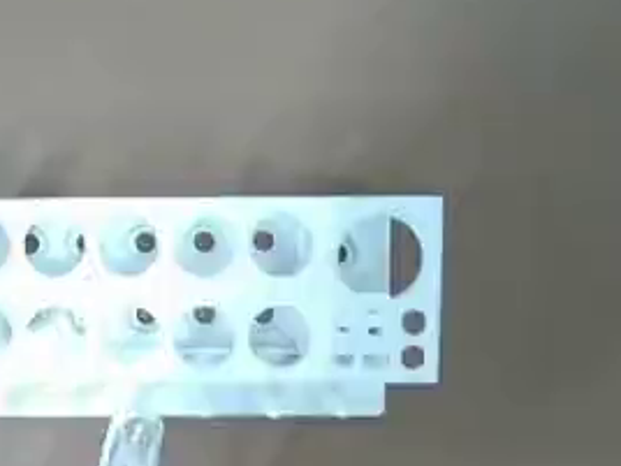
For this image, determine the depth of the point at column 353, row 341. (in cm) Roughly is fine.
34 centimetres
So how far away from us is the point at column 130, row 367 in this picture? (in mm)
332 millimetres
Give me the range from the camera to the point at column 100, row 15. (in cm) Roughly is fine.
43 centimetres
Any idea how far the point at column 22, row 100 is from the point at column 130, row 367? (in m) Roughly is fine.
0.16 metres
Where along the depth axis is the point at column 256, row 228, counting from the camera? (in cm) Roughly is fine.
35 centimetres
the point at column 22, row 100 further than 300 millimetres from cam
Yes
